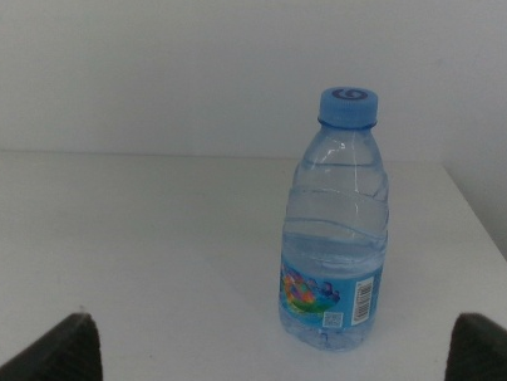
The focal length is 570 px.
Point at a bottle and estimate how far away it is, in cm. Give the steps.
Pixel: (338, 211)
Edges: (286, 213), (386, 223)
Span in the image = sqrt((386 - 286)**2 + (223 - 213)**2) = 100 px
Actual span ~ 6.0 cm
Depth = focal length * actual span / span in the image = 570 * 6.0 / 100 = 34.2 cm
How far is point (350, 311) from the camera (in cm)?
35.3
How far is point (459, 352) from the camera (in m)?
0.11
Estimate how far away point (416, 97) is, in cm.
61.4
